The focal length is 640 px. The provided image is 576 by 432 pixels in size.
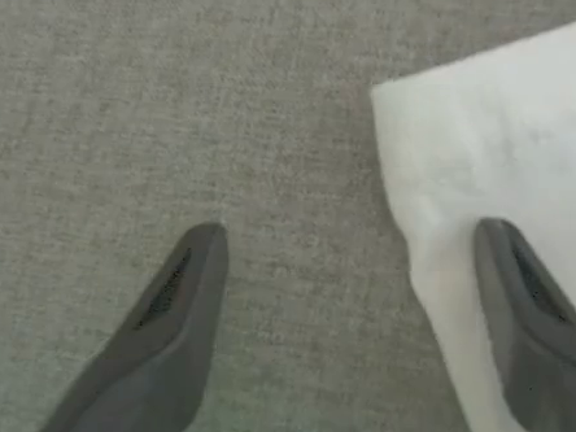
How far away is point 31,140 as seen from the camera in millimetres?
156

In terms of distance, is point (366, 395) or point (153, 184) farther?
point (153, 184)

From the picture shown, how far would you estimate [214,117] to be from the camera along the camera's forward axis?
14.2cm

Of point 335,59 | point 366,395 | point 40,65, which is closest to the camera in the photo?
point 366,395

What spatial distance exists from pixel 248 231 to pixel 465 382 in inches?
2.01

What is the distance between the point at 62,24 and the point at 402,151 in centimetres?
9.7

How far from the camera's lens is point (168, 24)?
0.15 meters

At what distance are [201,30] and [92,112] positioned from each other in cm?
3.2

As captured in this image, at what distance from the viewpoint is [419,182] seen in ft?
0.39

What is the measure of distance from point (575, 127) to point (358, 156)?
0.137 feet

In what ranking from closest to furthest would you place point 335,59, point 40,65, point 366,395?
1. point 366,395
2. point 335,59
3. point 40,65

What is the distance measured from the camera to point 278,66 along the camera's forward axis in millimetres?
141

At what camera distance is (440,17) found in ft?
0.44

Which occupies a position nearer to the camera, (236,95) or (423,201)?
(423,201)

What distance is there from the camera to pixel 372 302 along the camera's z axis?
0.393ft

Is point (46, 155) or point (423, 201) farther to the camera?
point (46, 155)

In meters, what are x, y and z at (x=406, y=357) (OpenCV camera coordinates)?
(0.021, 0.025, 0.115)

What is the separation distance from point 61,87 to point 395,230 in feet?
0.29

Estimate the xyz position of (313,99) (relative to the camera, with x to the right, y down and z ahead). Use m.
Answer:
(0.005, -0.025, 0.136)

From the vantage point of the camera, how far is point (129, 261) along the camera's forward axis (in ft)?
0.45

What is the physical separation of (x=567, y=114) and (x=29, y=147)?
0.12 metres

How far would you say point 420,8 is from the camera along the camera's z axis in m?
0.14

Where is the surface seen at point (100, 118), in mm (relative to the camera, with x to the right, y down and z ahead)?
(-44, -23, 151)
